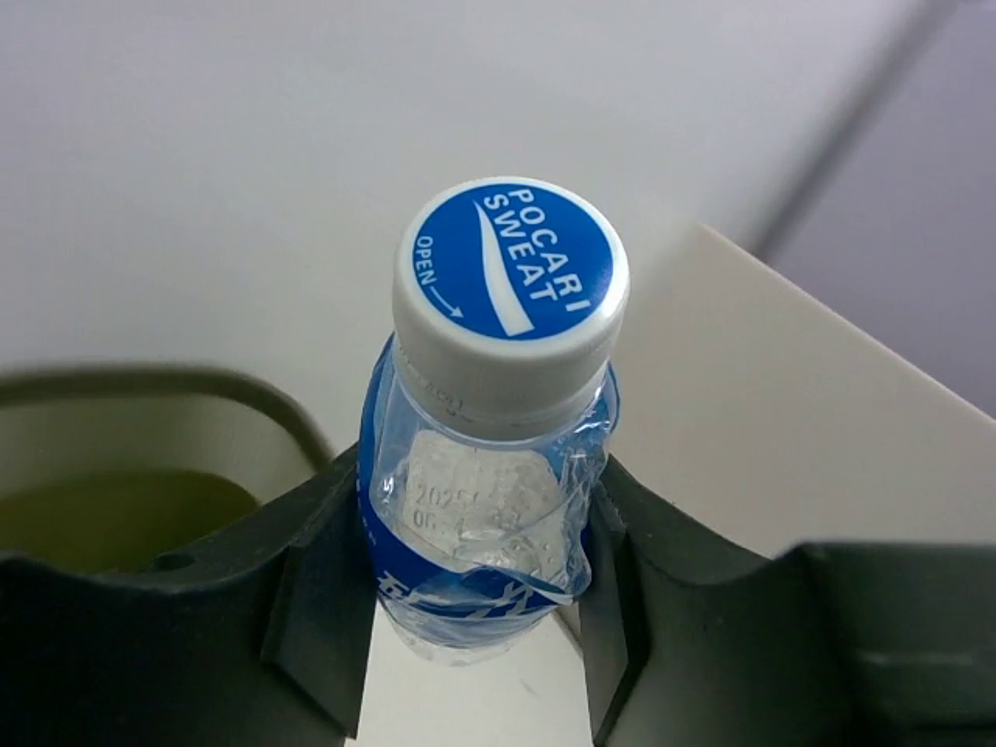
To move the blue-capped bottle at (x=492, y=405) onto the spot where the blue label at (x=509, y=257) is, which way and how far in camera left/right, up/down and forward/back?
0.2 cm to the right; 1.9 cm up; 0.1 cm back
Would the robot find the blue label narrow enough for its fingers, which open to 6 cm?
yes
